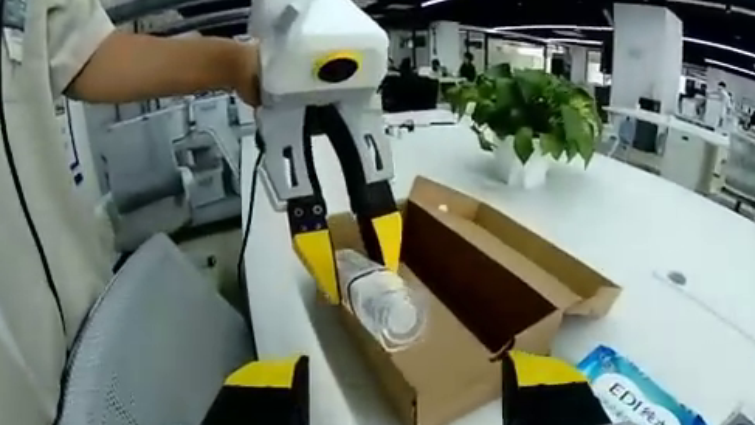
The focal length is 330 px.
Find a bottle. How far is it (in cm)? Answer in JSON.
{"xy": [377, 293], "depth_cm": 15.2}
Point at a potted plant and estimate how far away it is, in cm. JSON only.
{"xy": [532, 118], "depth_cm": 64.9}
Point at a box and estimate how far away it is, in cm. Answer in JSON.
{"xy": [498, 286], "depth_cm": 33.1}
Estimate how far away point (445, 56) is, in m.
5.708
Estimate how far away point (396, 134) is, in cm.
126.0
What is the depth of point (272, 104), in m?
0.179
